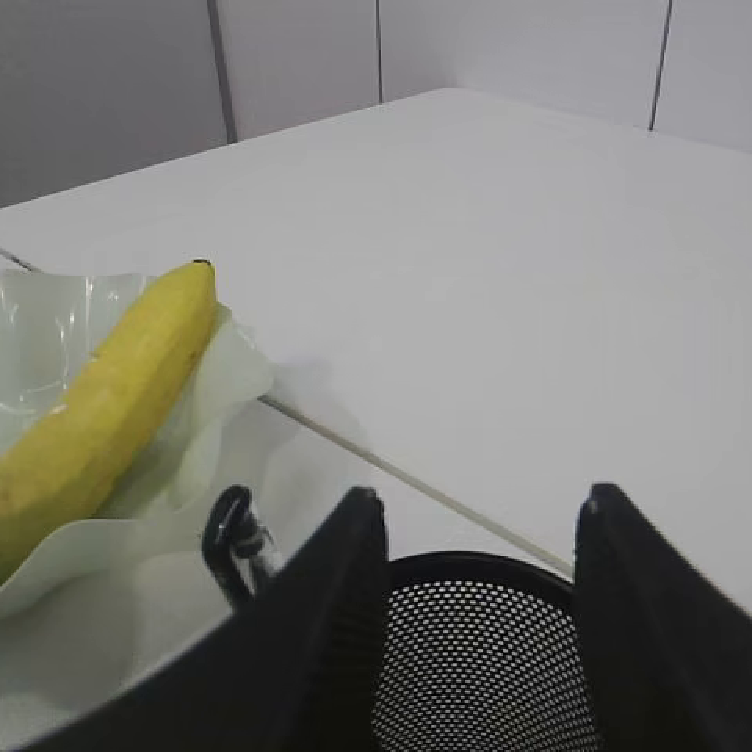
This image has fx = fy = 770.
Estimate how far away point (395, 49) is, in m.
1.061
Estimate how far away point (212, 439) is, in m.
0.295
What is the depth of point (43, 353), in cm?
39.1
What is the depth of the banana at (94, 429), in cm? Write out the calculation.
Real span: about 3.9 cm
Edge pixels: (61, 400), (131, 462)
Span in the image = sqrt((131 - 61)^2 + (462 - 400)^2) = 94 px
Depth = focal length * real span / span in the image = 770 * 3.9 / 94 = 31.9 cm
